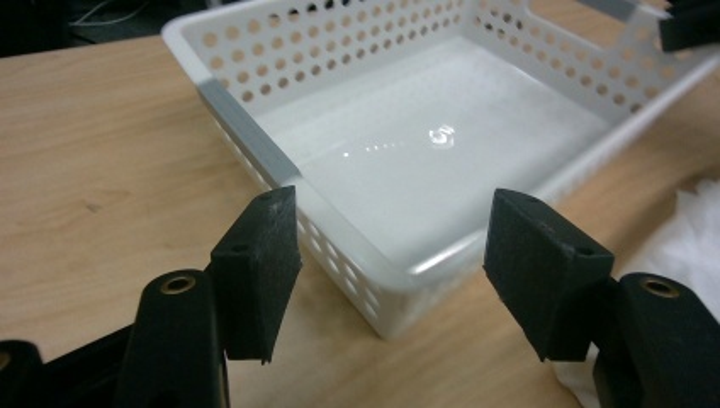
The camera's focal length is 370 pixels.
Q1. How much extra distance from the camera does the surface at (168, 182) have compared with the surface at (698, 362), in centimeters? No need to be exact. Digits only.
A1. 19

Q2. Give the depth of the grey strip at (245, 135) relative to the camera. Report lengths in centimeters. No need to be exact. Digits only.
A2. 17

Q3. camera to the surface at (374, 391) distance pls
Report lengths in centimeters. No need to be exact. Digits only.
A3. 17

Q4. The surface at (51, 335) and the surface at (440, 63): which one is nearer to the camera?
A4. surface at (51, 335)

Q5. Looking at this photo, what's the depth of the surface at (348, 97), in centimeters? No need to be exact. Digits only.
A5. 31

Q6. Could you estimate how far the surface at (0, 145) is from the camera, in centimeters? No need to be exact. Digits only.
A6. 26

